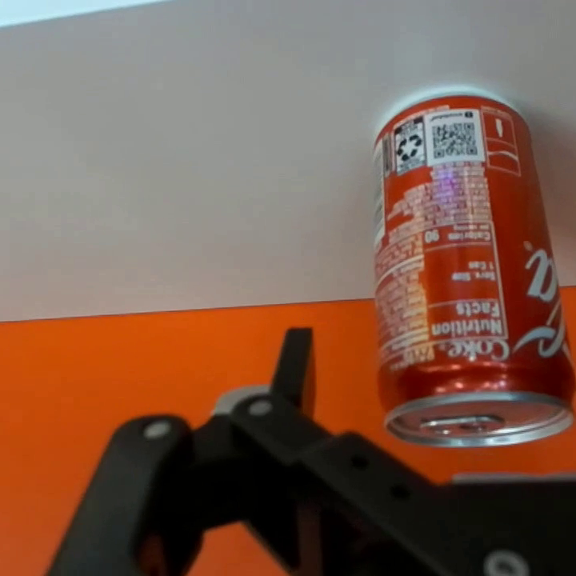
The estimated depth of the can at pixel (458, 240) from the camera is 174 millimetres.
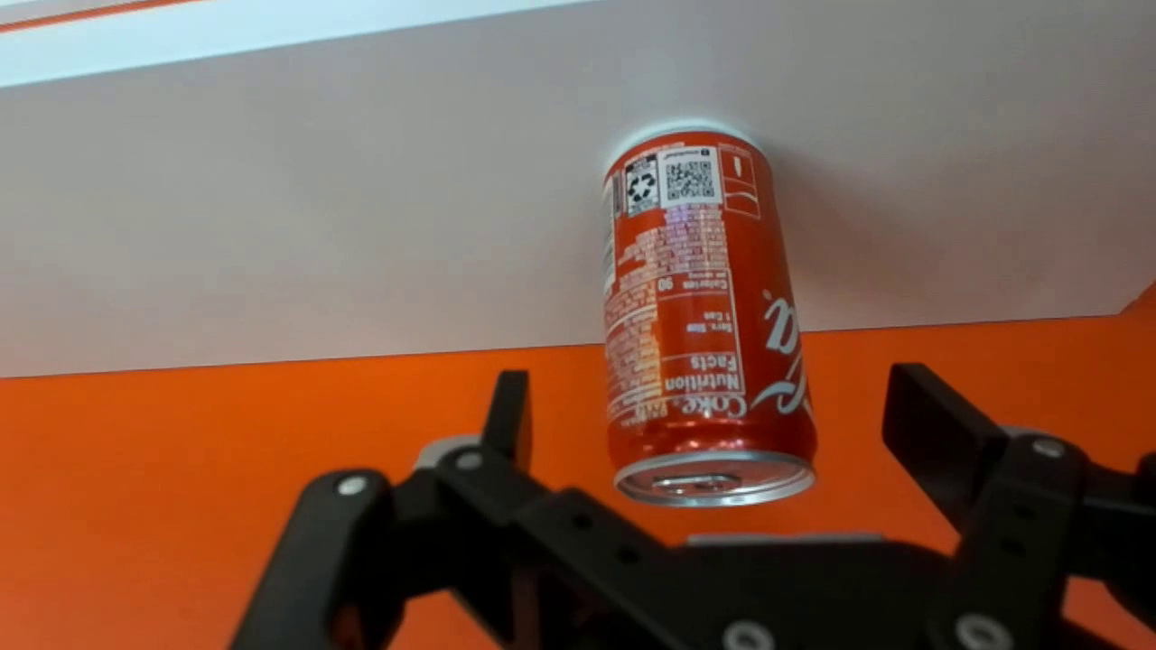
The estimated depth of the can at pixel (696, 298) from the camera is 183 millimetres.
